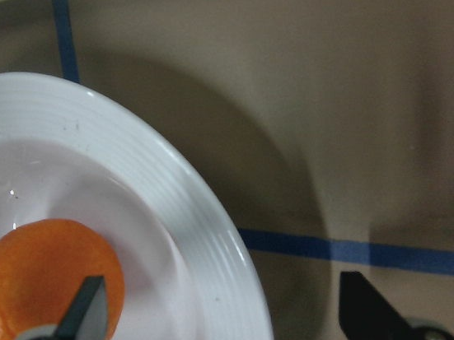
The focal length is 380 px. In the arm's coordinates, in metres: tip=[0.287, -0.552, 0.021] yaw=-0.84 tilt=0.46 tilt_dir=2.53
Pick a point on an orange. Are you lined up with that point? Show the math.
Orange: pixel (21, 287)
Spot straight below the gripper: (221, 284)
Offset right in the picture: about -0.068 m
Offset up in the picture: about 0.006 m
Picture right, in the arm's axes = (cos(yaw), sin(yaw)) = (cos(-0.84), sin(-0.84)) = (0.667, -0.745)
Picture up, in the arm's axes = (-sin(yaw), cos(yaw)) = (0.745, 0.667)
Move = offset right * picture right + offset up * picture up = -0.068 * (0.667, -0.745) + 0.006 * (0.745, 0.667) = (-0.041, 0.055) m
Target = tip + move = (0.287, -0.552) + (-0.041, 0.055) = (0.246, -0.497) m
Length of the move = sqrt((-0.041)^2 + 0.055^2) = 0.069 m
Lined up (within 0.02 m)? 0.069 >= 0.02, so no
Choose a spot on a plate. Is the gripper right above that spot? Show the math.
Plate: pixel (28, 147)
Spot straight below the gripper: (221, 284)
Offset right in the picture: about -0.100 m
Offset up in the picture: about 0.052 m
Picture right, in the arm's axes = (cos(yaw), sin(yaw)) = (cos(-0.84), sin(-0.84)) = (0.667, -0.745)
Picture up, in the arm's axes = (-sin(yaw), cos(yaw)) = (0.745, 0.667)
Move = offset right * picture right + offset up * picture up = -0.100 * (0.667, -0.745) + 0.052 * (0.745, 0.667) = (-0.028, 0.109) m
Target = tip + move = (0.287, -0.552) + (-0.028, 0.109) = (0.259, -0.443) m
Length of the move = sqrt((-0.028)^2 + 0.109^2) = 0.113 m
Lined up (within 0.02 m)? 0.113 >= 0.02, so no
